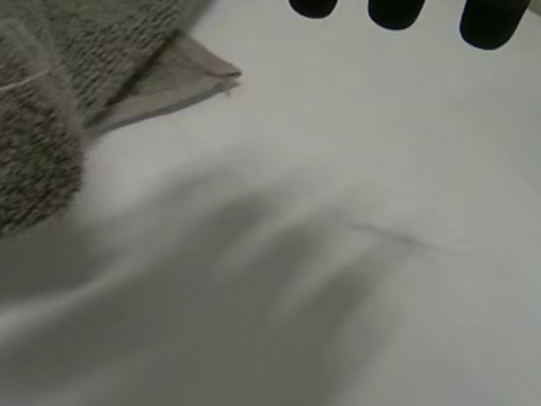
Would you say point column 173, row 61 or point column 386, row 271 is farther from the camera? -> Probably point column 173, row 61.
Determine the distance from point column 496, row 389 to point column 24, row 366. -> About 16.3 centimetres, straight-line.
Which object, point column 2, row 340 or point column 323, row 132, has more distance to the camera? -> It would be point column 323, row 132.
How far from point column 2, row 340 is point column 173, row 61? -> Around 18.3 centimetres, point to point.
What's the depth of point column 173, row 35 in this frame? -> Depth: 32.4 centimetres.
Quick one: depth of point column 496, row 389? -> It's roughly 22.6 centimetres from the lens.
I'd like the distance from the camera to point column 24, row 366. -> Point column 24, row 366 sits about 15.6 centimetres away.
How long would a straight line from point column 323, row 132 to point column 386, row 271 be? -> I'd say 9.0 centimetres.
